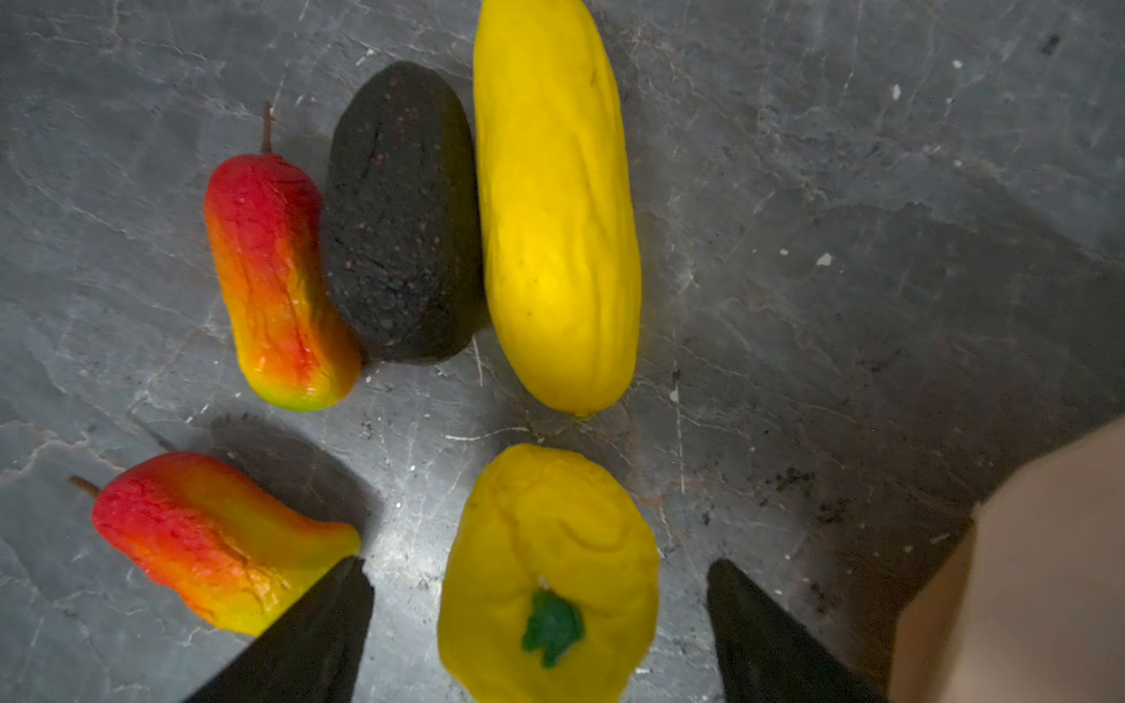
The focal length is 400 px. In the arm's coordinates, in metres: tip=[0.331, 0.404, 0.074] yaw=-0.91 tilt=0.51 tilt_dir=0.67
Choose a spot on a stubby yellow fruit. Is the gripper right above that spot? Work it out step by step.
Stubby yellow fruit: at (548, 535)
Going straight down, the gripper lands at: (540, 574)
Error right in the picture ≈ 0.002 m
Error up in the picture ≈ 0.007 m
Picture right, in the arm's axes = (cos(yaw), sin(yaw)) = (cos(-0.91), sin(-0.91)) = (0.614, -0.790)
Picture up, in the arm's axes = (-sin(yaw), cos(yaw)) = (0.790, 0.614)
Move = error right × picture right + error up × picture up = 0.002 × (0.614, -0.790) + 0.007 × (0.790, 0.614) = (0.007, 0.003) m
New position = tip + move = (0.331, 0.404) + (0.007, 0.003) = (0.338, 0.407) m
Distance to move = √(0.007² + 0.003²) = 0.008 m
Lined up (within 0.02 m)? 0.008 < 0.02, so yes
